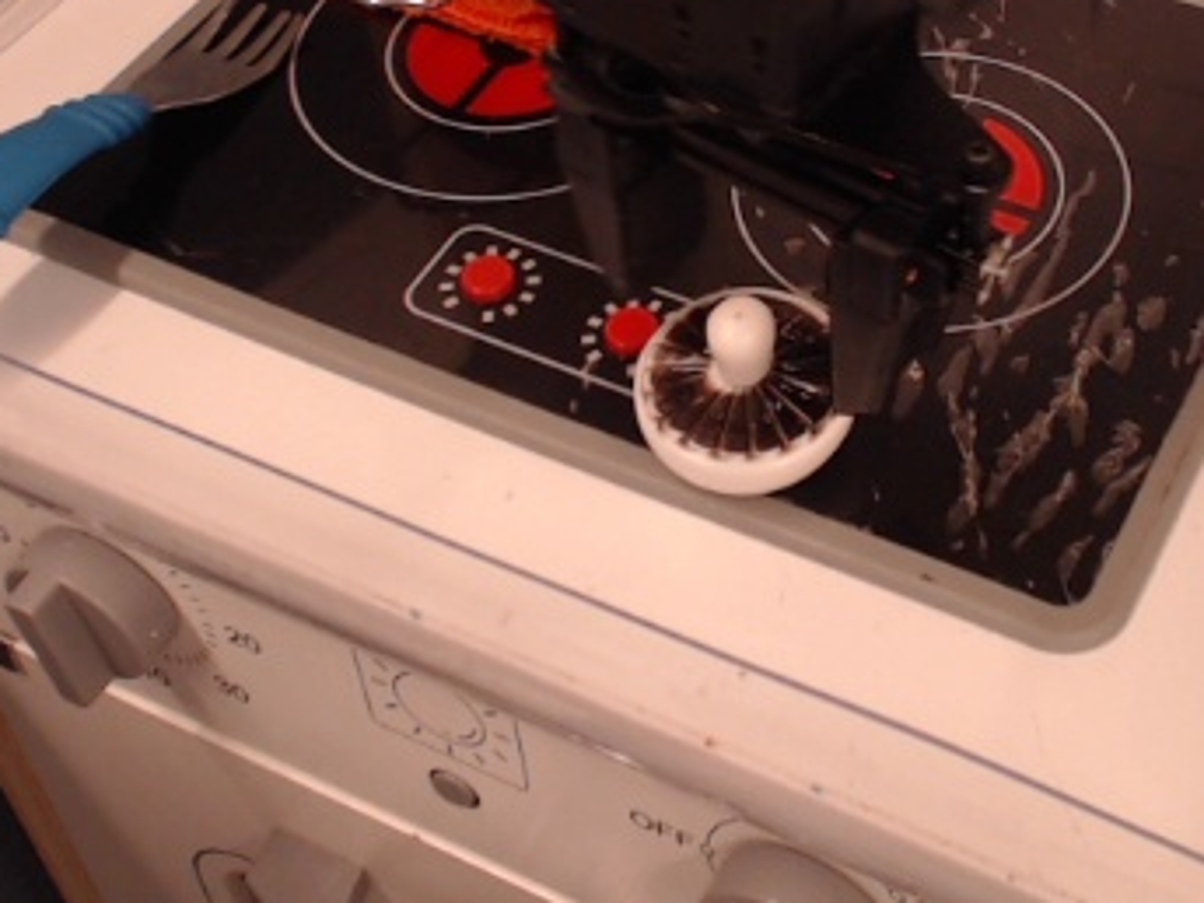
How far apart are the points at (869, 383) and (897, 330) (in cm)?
1.7
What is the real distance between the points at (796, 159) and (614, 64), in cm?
4.0
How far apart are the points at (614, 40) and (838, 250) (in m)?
0.057
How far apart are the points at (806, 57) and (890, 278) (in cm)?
4.1
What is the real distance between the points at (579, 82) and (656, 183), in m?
0.031
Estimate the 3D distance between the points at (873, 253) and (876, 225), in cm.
0.5
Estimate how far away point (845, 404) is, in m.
0.405
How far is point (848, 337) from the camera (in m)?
0.389
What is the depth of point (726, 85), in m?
0.371
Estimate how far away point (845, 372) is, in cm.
39.7
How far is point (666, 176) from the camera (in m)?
0.422
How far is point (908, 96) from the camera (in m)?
0.373
